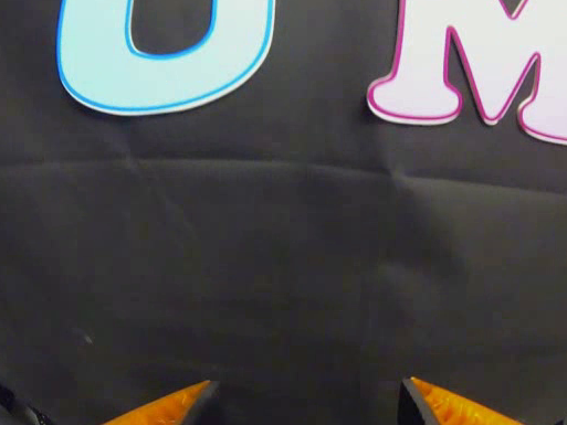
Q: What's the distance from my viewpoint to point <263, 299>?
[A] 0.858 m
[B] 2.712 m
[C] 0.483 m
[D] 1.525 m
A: C
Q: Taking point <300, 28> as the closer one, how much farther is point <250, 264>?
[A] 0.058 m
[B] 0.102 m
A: B
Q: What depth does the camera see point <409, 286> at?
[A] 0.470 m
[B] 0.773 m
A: A
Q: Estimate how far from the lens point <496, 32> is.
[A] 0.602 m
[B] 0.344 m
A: B
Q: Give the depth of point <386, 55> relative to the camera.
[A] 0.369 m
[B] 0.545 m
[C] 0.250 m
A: A
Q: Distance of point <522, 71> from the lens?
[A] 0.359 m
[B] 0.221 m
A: A
